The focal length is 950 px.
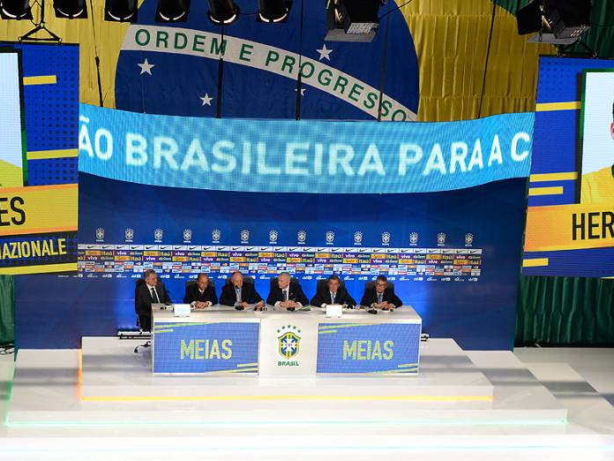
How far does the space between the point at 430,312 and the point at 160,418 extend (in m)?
3.51

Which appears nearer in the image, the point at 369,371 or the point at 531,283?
the point at 369,371

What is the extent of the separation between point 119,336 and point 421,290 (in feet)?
10.5

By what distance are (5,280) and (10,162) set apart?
7.08ft

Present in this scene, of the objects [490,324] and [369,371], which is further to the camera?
[490,324]

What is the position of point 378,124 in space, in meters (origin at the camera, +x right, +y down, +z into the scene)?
(0.71, -1.05, 9.42)

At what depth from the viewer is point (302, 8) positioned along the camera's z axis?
373 inches

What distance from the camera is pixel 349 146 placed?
9424mm

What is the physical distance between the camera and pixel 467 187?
982 cm

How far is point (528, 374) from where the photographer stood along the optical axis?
962 centimetres

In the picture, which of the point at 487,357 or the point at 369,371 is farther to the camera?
the point at 487,357

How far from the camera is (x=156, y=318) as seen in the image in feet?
27.0

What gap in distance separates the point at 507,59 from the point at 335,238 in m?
2.60

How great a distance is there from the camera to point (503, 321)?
10.4m

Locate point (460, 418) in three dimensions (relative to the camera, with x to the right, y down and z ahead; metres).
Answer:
(1.34, 1.63, 8.32)

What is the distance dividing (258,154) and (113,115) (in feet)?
4.76

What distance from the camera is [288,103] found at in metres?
9.79

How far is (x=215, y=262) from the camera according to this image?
32.4ft

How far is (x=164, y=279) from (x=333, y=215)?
1871 mm

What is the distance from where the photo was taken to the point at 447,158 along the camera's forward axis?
9545 millimetres

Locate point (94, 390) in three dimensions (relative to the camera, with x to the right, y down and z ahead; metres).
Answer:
(-1.82, 1.37, 8.14)
